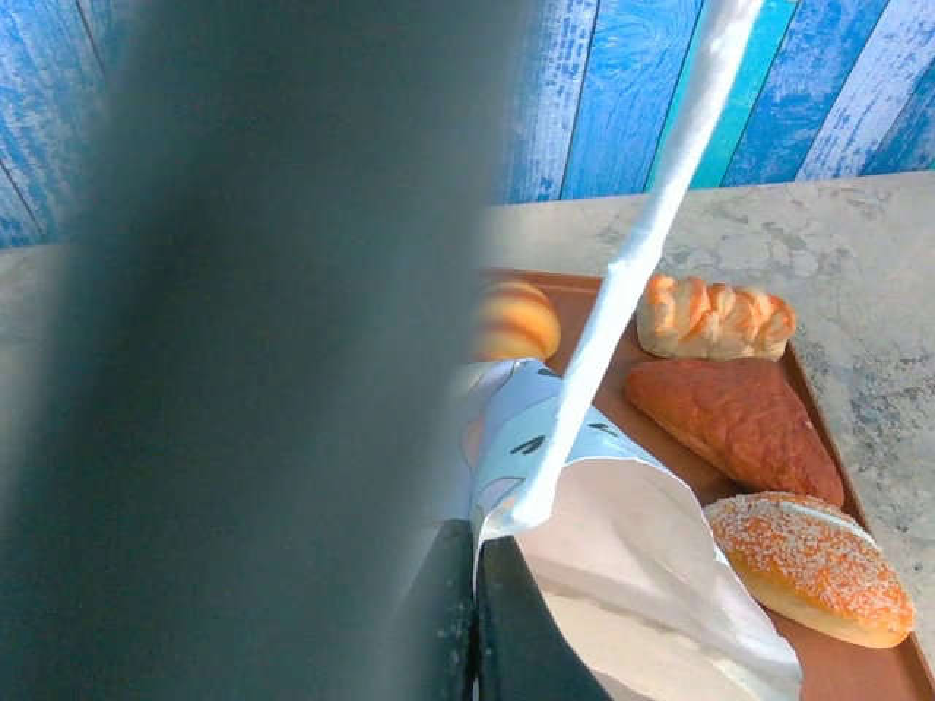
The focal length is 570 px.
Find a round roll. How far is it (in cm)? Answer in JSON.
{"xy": [804, 558], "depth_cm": 28.5}
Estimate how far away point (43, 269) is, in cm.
44.8
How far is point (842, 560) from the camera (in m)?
0.282
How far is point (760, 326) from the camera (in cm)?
41.3
